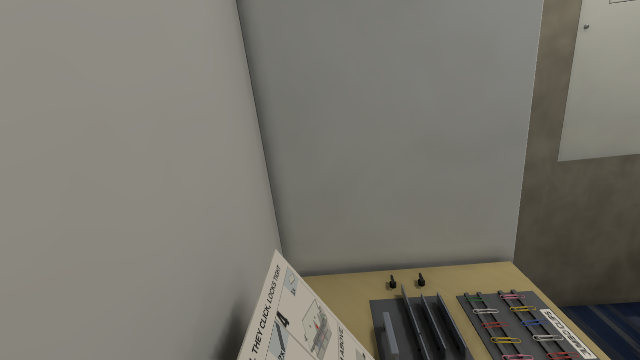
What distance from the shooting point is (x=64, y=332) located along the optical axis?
0.175 m

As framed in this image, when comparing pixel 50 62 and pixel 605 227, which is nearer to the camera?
pixel 50 62

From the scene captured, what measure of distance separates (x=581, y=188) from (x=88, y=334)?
1789 mm

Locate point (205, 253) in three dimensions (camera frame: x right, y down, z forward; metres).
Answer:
(-0.147, 0.094, 0.358)

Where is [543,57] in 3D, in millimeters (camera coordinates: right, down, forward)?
(916, -502, 1145)

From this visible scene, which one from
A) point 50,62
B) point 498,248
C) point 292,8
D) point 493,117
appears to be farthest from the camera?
point 498,248

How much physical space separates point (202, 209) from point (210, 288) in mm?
103

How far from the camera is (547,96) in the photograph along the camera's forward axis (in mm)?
1192

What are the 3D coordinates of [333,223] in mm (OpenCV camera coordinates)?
(36, 116, 743)

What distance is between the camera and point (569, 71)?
1.158 m

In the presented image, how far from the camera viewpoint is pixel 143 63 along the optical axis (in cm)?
27.5

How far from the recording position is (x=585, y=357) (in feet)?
1.560

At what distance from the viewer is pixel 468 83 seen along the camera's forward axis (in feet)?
2.035

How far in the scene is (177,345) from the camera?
0.283 m

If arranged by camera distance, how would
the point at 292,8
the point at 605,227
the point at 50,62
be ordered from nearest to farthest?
the point at 50,62 → the point at 292,8 → the point at 605,227

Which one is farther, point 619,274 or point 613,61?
point 619,274

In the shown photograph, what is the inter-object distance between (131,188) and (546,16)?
1.505 m

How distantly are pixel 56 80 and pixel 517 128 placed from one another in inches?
30.90

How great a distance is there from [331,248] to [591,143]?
1.319 meters

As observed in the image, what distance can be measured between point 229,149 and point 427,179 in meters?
0.478

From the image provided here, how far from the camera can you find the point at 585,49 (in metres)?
1.128

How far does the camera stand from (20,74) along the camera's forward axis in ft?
0.539

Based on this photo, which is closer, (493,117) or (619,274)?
(493,117)
